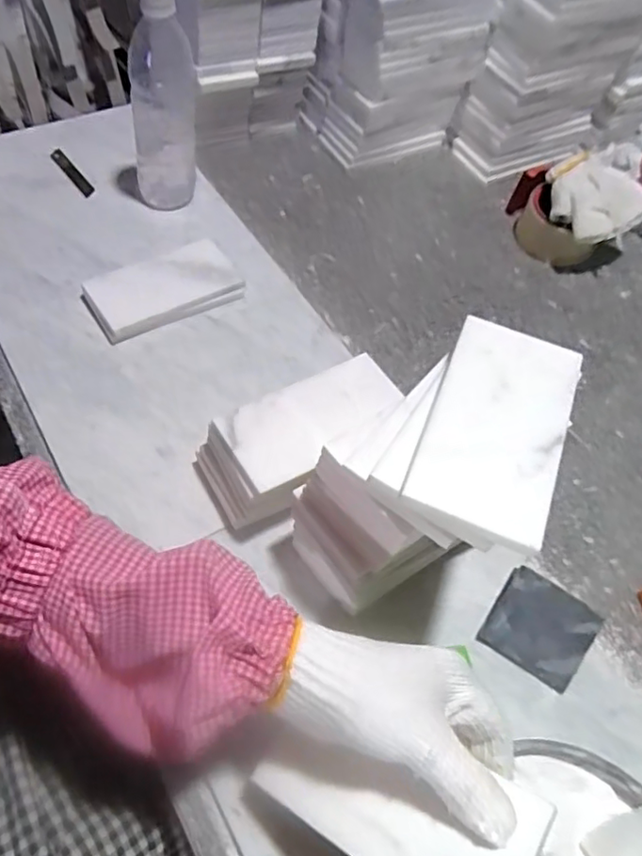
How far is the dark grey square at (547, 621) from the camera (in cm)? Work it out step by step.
Edges: (496, 597), (586, 655)
Actual size ≈ 8.0 cm
Size in the image = sqrt((586 - 496)^2 + (655 - 597)^2) = 107 px
Focal length ≈ 590 px
Distance = focal length * actual size / size in the image = 590 * 8.0 / 107 = 44.1 cm
